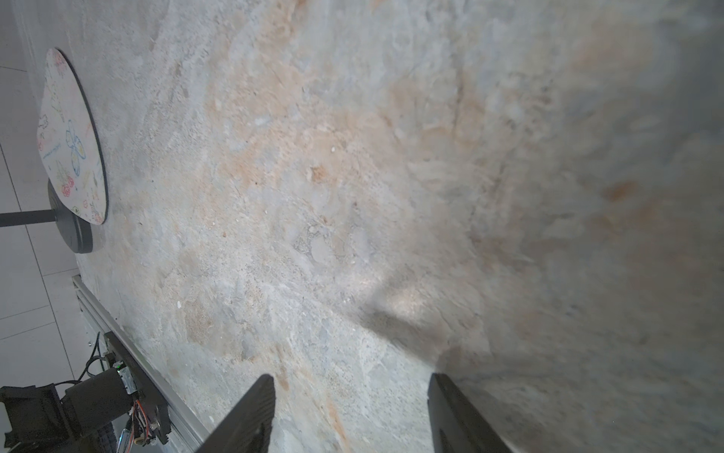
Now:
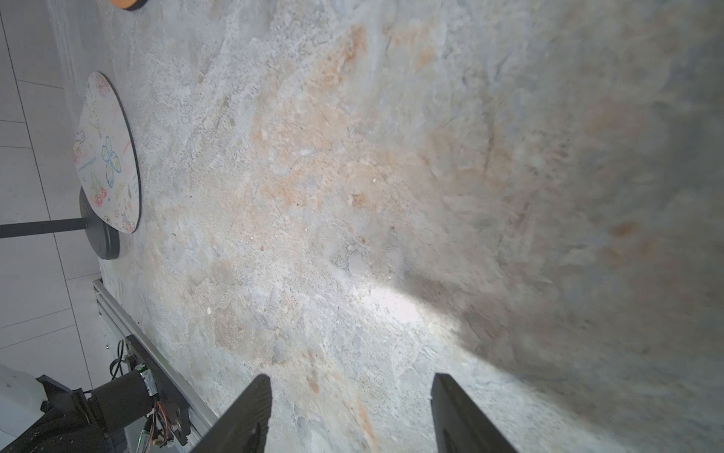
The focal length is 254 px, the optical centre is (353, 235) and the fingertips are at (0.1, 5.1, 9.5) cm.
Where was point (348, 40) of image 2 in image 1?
out of view
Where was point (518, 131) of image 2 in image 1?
[492, 74]
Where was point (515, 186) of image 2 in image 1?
[489, 145]
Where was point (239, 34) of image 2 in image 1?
out of view
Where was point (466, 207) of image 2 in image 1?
[434, 174]
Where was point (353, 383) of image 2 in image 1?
[322, 380]
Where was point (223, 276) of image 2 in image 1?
[189, 266]
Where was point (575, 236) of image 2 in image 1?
[560, 202]
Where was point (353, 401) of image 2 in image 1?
[323, 399]
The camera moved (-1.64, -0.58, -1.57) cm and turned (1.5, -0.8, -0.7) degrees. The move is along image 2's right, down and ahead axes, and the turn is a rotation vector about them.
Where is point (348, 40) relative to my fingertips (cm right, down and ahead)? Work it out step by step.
Same point in image 1: out of view, so can't triangulate
Estimated depth ≈ 11.4 cm
Right of the camera ≈ -0.2 cm
Down from the camera ≈ -8.2 cm
From the fingertips = (right, down, depth) - fingertips = (-0.2, -8.2, 11.4) - (0.1, 5.1, 9.5) = (-0.3, -13.3, 1.9) cm
Is that point where the fingertips would close? no
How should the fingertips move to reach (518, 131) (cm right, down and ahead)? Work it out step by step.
Same point in image 1: (492, 74)
Lens distortion: small
With the camera's turn undone = (492, 74) rotated by (-1.5, 0.8, 0.7) degrees = (496, 84)
Disparity in y = 84 - 131 = -47 px
Pixels from centre = 84 - 235 = -151 px
Depth = (focal length × move down - pixels from centre × move ahead) / disparity = (254 × (-0.58) - (-151) × (-1.57)) / (-47) = (-147.32 - 237.07) / (-47) = -384.39 / (-47) = 8.2 cm
Right of the camera ≈ 5.4 cm
Down from the camera ≈ -3.2 cm
From the fingertips = (right, down, depth) - fingertips = (5.4, -3.2, 8.2) - (0.1, 5.1, 9.5) = (5.3, -8.3, -1.3) cm
Is that point where the fingertips would close? no
